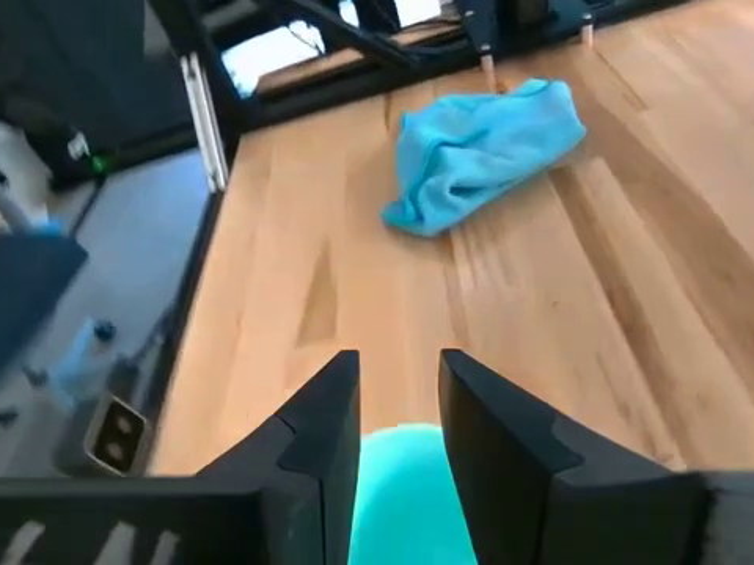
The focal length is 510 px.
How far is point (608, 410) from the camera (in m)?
0.28
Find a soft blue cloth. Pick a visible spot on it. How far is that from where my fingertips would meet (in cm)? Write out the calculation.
Where the fingertips would meet: pixel (405, 370), depth ≈ 10.9 cm
Soft blue cloth: pixel (481, 140), depth ≈ 42.9 cm
Ahead = object depth − fingertip depth = 42.9 − 10.9 = 32.0 cm
Right of the fingertips ≈ 9.5 cm
Down from the fingertips ≈ -13.9 cm
Total distance = √(ahead² + right² + down²) = √(32.0² + 9.5² + (-13.9)²) = 36.2 cm
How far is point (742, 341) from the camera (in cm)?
27.8
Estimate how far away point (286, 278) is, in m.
0.43
